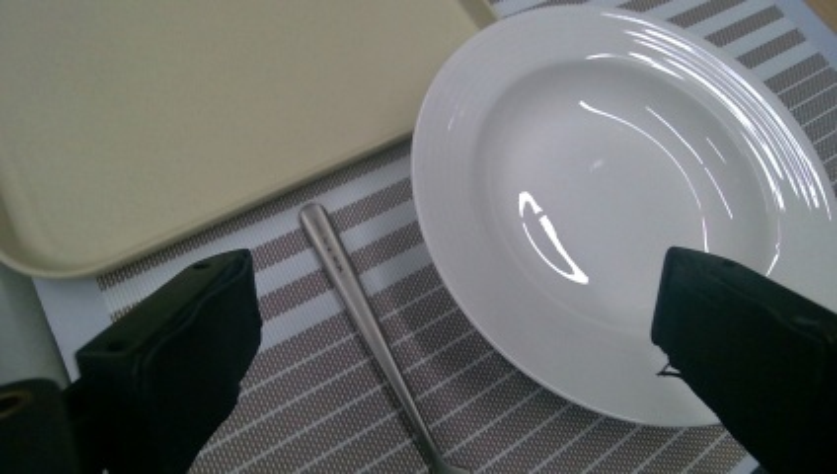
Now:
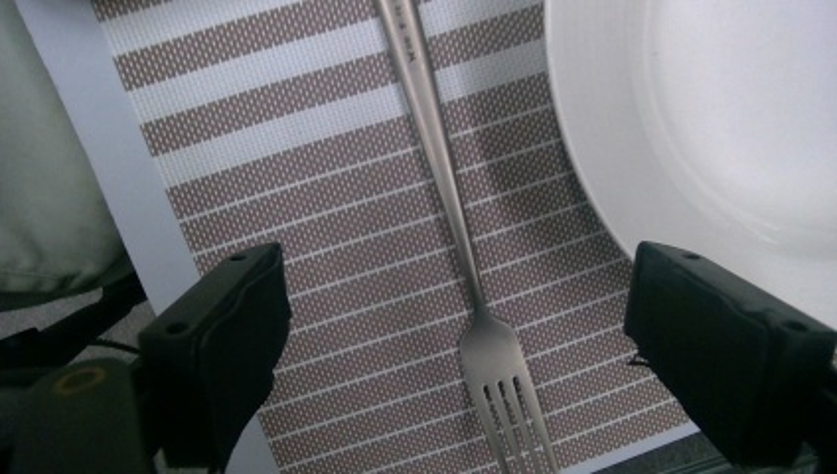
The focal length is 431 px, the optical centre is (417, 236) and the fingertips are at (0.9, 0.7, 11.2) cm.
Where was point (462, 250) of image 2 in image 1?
[409, 409]
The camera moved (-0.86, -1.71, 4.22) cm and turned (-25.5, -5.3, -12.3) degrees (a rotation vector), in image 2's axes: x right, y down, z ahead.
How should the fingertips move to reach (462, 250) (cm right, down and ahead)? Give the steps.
Same point in image 1: (409, 409)
Lens distortion: small
With the camera's turn undone = (409, 409) rotated by (25.5, 5.3, 12.3) degrees = (434, 209)
Shift in y = 209 - 250 = -41 px
Pixels from centre = 209 - 236 = -27 px
Depth = (focal length * move down - pixels from centre * move ahead) / shift = (431 * (-1.71) - (-27) * 4.22) / (-41) = (-737.01 - (-113.94)) / (-41) = -623.07 / (-41) = 15.2 cm
Right of the camera = (x - centre x) * depth / focal length = (462 - 417) * 15.2 / 431 = 1.6 cm
Down from the camera = (y - centre y) * depth / focal length = (250 - 236) * 15.2 / 431 = 0.5 cm
Offset = (right, down, depth) - fingertips = (1.6, 0.5, 15.2) - (0.9, 0.7, 11.2) = (0.7, -0.2, 4.0) cm
If I closed now, would that point be between the fingertips? no
